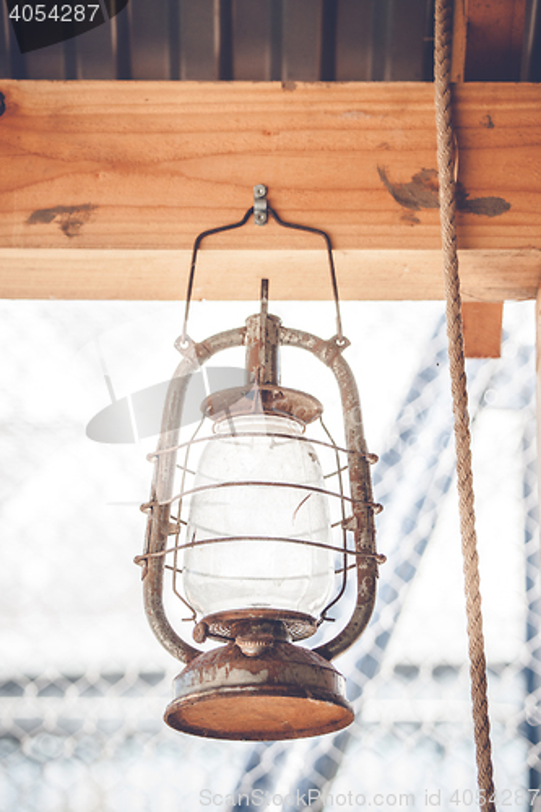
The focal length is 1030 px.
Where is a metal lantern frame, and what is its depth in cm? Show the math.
Location: (262, 629)
Edge pixels: (257, 736), (262, 185)
Size in pixels = sqrt((262 - 257)^2 + (736 - 185)^2) = 551 px
Physical size ≈ 32.7 cm
Depth = focal length * physical size / size in pixels = 1030 * 32.7 / 551 = 61.1 cm
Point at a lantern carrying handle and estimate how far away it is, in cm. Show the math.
Location: (260, 220)
Edge pixels: (192, 255), (332, 250)
Size in pixels = sqrt((332 - 192)^2 + (255 - 250)^2) = 140 px
Physical size ≈ 9.9 cm
Depth = focal length * physical size / size in pixels = 1030 * 9.9 / 140 = 72.8 cm
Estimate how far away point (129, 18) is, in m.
0.818
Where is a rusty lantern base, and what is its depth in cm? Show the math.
Location: (259, 695)
Edge pixels: (174, 695), (345, 694)
Size in pixels = sqrt((345 - 174)^2 + (695 - 694)^2) = 171 px
Physical size ≈ 9.8 cm
Depth = focal length * physical size / size in pixels = 1030 * 9.8 / 171 = 59.0 cm
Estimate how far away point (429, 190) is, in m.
0.732
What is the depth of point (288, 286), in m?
0.785
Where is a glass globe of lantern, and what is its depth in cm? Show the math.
Location: (259, 520)
Edge pixels: (255, 609), (260, 413)
Size in pixels = sqrt((260 - 255)^2 + (609 - 413)^2) = 196 px
Physical size ≈ 12.0 cm
Depth = focal length * physical size / size in pixels = 1030 * 12.0 / 196 = 63.1 cm
